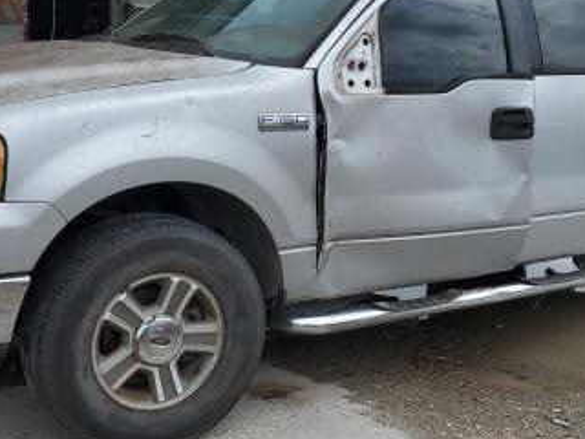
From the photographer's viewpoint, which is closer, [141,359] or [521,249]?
[141,359]

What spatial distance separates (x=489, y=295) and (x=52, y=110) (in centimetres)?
217

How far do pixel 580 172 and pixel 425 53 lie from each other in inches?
43.9

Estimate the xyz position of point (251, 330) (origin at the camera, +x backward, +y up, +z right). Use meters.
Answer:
(-3.63, -0.41, -0.15)

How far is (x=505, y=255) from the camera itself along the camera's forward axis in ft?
14.6

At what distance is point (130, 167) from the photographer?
331 cm

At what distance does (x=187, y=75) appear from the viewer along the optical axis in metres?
3.55

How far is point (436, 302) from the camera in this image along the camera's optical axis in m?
4.19

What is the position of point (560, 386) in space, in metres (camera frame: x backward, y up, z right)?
(-4.60, -0.80, 1.28)

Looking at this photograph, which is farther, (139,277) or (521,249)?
(521,249)

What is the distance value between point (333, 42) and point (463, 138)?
0.75 m

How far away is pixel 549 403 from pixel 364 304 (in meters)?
1.03

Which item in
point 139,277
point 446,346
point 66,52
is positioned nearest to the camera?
point 139,277

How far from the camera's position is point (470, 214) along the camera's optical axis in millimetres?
4228

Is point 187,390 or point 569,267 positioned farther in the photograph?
point 569,267

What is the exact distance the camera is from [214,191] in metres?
3.59

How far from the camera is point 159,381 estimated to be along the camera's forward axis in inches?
139

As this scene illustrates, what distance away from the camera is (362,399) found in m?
4.25

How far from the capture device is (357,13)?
390 centimetres

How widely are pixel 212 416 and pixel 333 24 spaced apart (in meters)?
1.60

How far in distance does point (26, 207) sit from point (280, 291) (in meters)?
1.13

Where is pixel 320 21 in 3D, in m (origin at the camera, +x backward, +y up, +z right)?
(-3.93, 0.80, 0.12)

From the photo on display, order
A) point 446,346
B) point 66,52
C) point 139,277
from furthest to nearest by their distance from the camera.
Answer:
point 446,346, point 66,52, point 139,277
